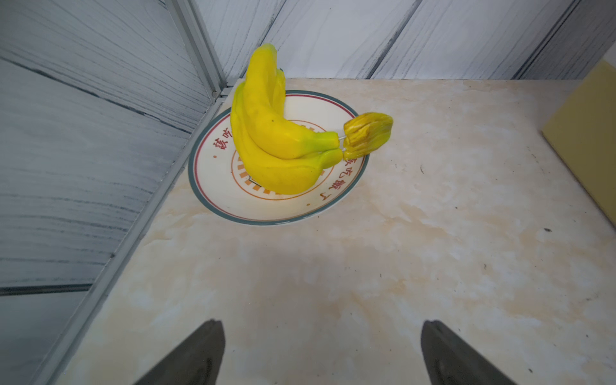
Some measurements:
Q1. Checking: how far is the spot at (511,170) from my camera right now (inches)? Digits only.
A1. 8.7

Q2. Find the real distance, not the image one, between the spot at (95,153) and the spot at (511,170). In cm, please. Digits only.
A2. 45.2

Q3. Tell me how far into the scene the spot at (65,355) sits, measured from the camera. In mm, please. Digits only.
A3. 165

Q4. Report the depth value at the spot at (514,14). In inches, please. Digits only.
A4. 11.2

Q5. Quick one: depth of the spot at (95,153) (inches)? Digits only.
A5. 9.8

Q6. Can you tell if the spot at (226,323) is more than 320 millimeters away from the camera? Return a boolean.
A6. false

